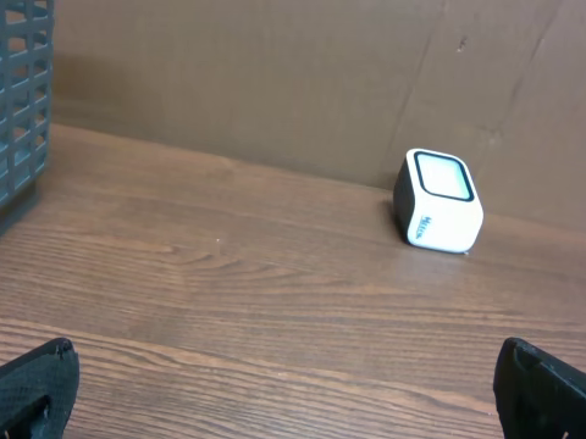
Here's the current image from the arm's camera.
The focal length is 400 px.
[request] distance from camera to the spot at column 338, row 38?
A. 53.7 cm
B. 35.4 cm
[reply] A
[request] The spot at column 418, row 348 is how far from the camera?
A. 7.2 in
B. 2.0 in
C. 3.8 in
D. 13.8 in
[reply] D
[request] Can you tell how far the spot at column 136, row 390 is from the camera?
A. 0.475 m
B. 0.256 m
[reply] B
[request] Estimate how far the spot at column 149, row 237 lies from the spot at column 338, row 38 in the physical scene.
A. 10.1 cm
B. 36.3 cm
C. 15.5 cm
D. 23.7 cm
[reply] B
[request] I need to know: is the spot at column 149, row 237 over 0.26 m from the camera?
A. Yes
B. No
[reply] A
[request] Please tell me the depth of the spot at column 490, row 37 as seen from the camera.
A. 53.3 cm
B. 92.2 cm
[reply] A
